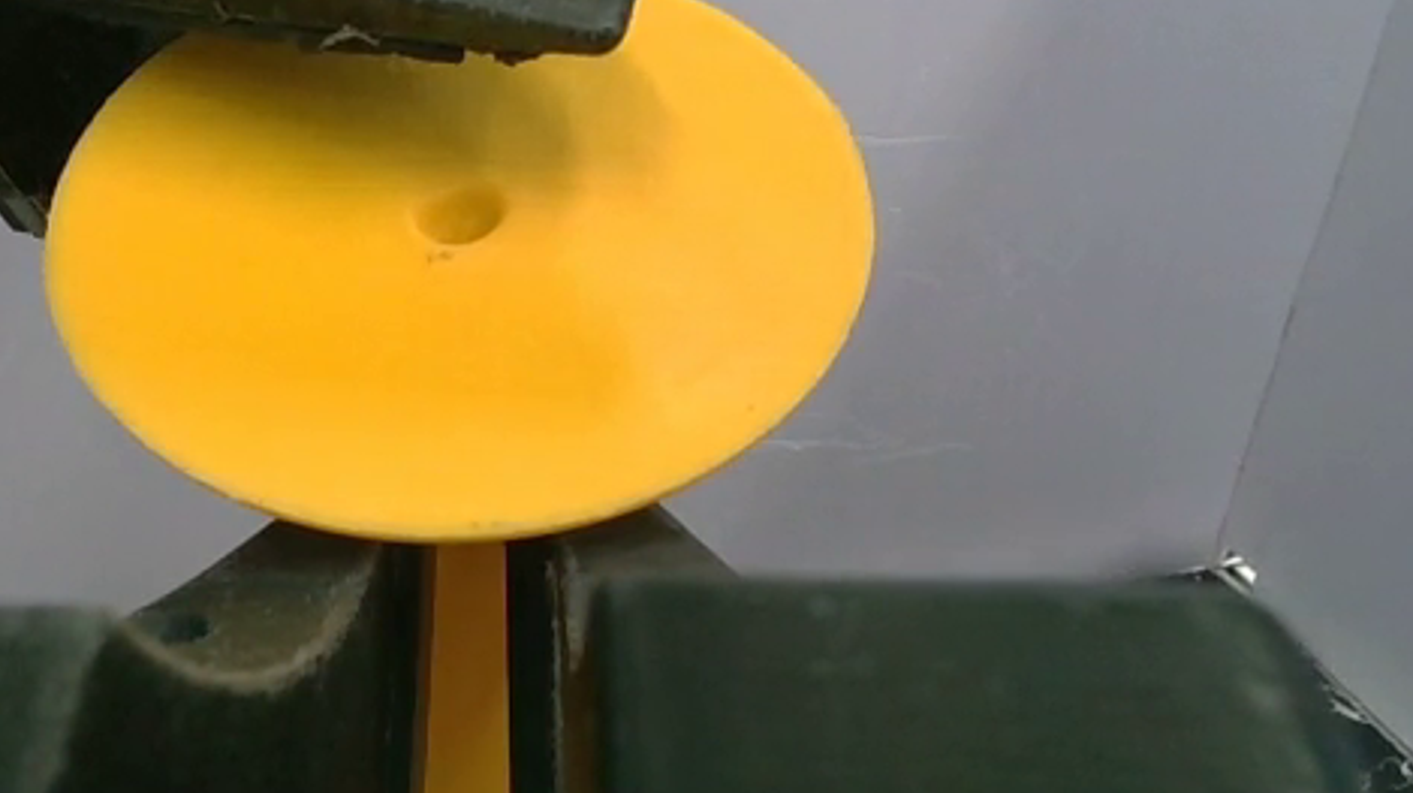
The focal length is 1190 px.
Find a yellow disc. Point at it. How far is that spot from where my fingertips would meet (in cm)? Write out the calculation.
Where the fingertips would meet: at (488, 401), depth ≈ 14.9 cm
Yellow disc: at (402, 300), depth ≈ 10.3 cm
Ahead = object depth - fingertip depth = 10.3 - 14.9 = -4.6 cm
Right of the fingertips ≈ -0.5 cm
Down from the fingertips ≈ -1.4 cm
Straight-line distance = sqrt(ahead^2 + right^2 + down^2) = sqrt((-4.6)^2 + (-0.5)^2 + (-1.4)^2) = 4.8 cm
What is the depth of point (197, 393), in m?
0.095
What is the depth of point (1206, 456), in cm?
78.3
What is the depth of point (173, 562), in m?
0.652
